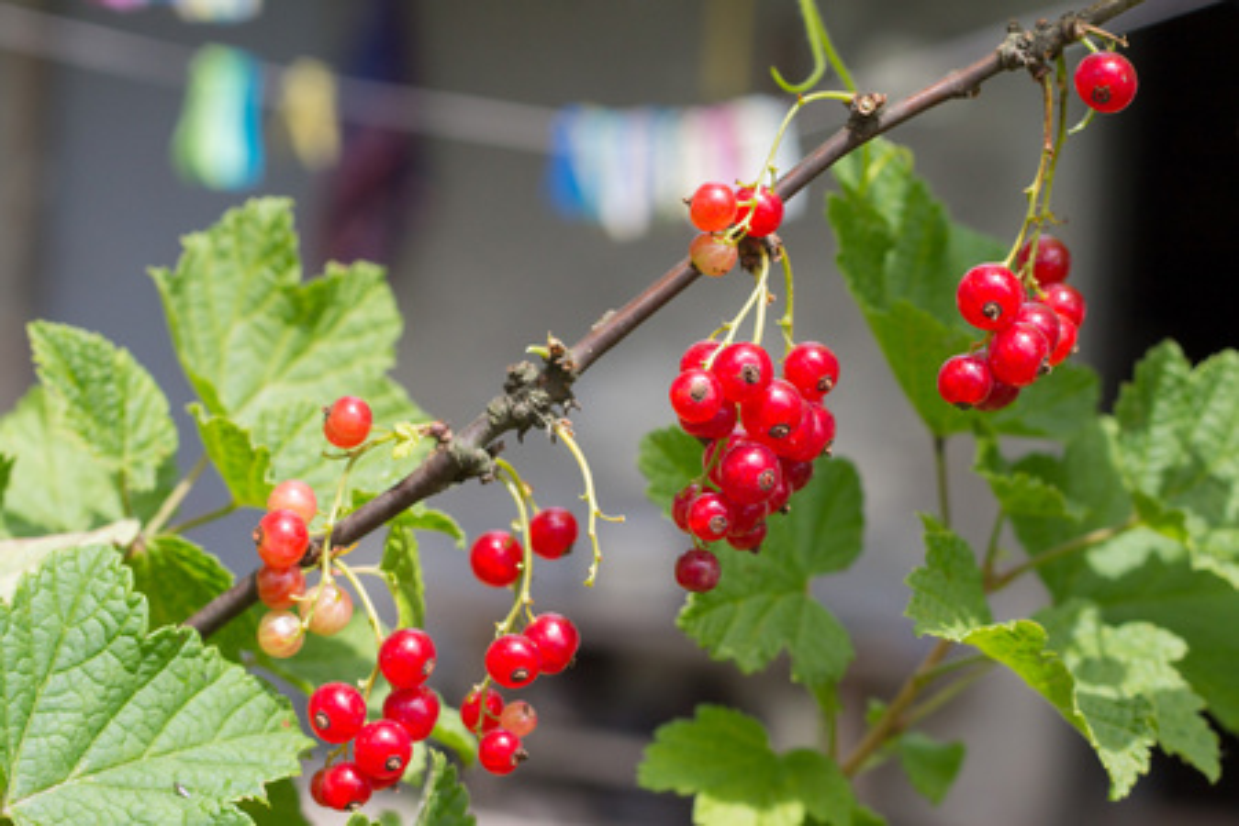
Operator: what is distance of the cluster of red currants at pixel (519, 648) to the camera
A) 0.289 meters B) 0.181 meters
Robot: A
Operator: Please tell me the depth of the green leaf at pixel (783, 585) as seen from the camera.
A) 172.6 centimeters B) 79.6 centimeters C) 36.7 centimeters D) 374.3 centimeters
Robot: C
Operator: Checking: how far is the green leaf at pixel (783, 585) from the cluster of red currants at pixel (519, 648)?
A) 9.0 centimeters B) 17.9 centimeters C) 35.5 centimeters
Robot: A
